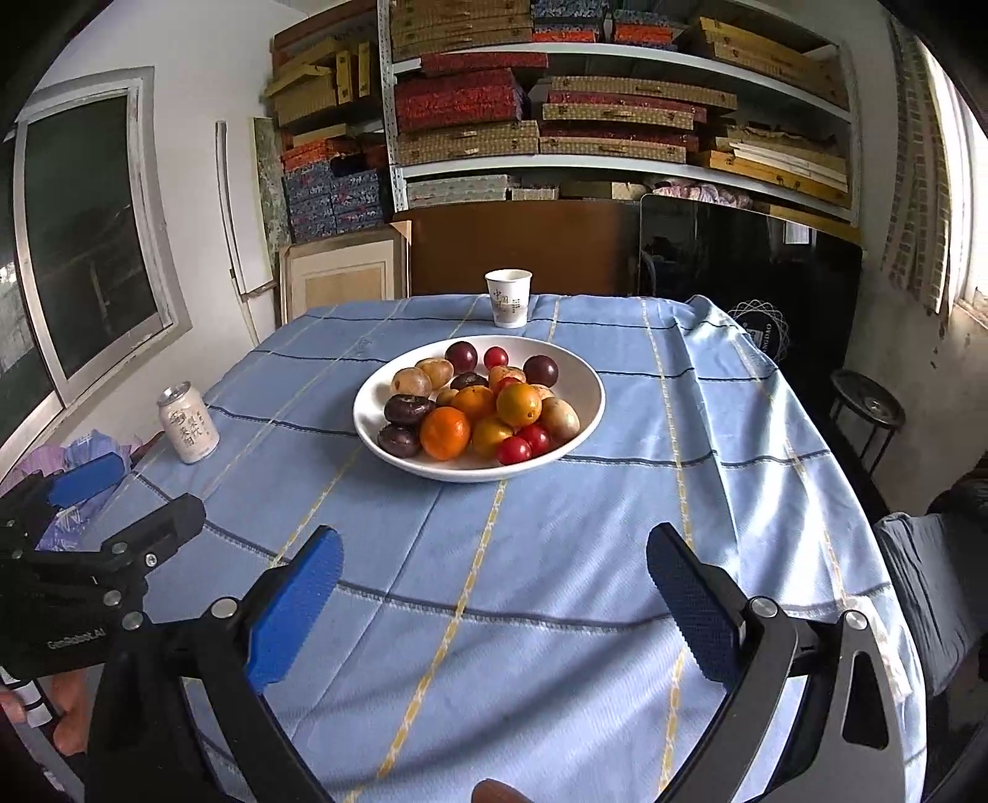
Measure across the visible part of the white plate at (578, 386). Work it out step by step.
True size ≈ 25.0 cm
Edges: (354, 423), (604, 394)
Size in the image = √((604 - 354)² + (423 - 394)²) = 252 px
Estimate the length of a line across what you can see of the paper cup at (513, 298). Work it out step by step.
True size ≈ 6.0 cm
Edges: (490, 298), (528, 298)
Size in the image = 528 - 490 = 38 px
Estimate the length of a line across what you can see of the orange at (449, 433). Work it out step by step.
True size ≈ 4.4 cm
Edges: (419, 433), (470, 433)
Size in the image = 470 - 419 = 51 px
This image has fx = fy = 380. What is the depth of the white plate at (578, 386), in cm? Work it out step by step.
Depth = focal length × true size / size in the image = 380 × 25.0 / 252 = 37.7 cm
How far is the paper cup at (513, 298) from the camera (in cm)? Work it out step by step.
Depth = focal length × true size / size in the image = 380 × 6.0 / 38 = 60.0 cm
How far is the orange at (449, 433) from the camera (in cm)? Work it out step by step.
Depth = focal length × true size / size in the image = 380 × 4.4 / 51 = 32.8 cm
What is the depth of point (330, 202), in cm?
138.0
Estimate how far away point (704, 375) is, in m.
0.451
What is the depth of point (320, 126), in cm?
124.9
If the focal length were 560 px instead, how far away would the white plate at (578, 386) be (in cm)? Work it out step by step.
Depth = focal length × true size / size in the image = 560 × 25.0 / 252 = 55.6 cm
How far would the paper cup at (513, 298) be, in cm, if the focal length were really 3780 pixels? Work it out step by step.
Depth = focal length × true size / size in the image = 3780 × 6.0 / 38 = 596.8 cm
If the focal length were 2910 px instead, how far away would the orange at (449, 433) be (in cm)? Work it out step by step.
Depth = focal length × true size / size in the image = 2910 × 4.4 / 51 = 251.1 cm
